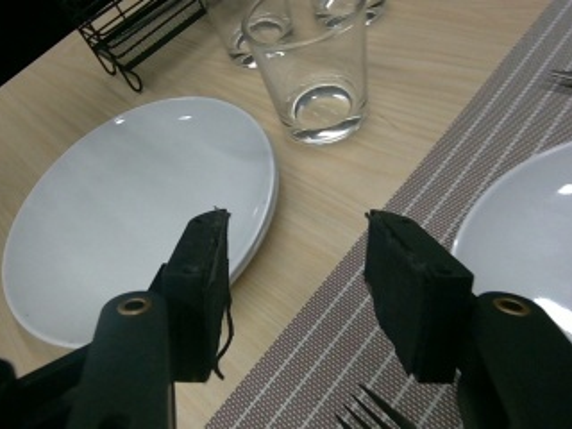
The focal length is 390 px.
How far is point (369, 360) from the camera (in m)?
0.189
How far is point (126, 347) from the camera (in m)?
0.052
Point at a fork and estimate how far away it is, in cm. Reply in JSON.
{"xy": [383, 406], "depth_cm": 17.5}
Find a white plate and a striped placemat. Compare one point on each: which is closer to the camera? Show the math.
White plate: pixel (176, 161), depth ≈ 30.1 cm
Striped placemat: pixel (526, 113), depth ≈ 24.1 cm
Depths: 24.1 < 30.1
Closer to the camera: striped placemat
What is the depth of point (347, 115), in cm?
25.7
